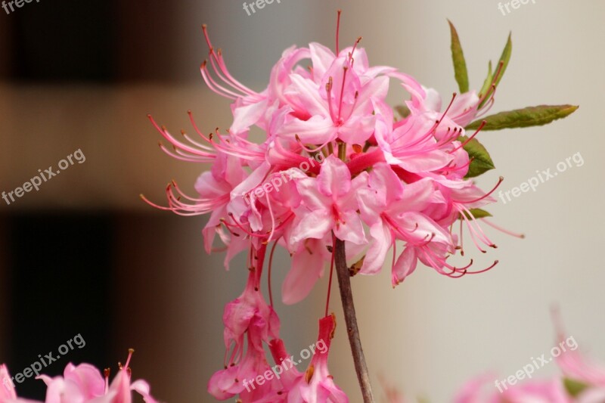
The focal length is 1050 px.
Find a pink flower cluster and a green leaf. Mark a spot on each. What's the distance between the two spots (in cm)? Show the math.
Pink flower cluster: at (343, 175), depth ≈ 33.2 cm
Green leaf: at (525, 117), depth ≈ 36.5 cm
Gap across the image ≈ 6.7 cm
Depth gap = 36.5 - 33.2 = 3.3 cm
Straight-line distance = √(gap across the image² + depth gap²) = √(6.7² + 3.3²) = 7.5 cm
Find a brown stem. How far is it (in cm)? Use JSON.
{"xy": [352, 320], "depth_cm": 33.7}
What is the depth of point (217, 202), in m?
0.377
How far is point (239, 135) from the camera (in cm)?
36.8
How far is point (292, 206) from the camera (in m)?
0.350
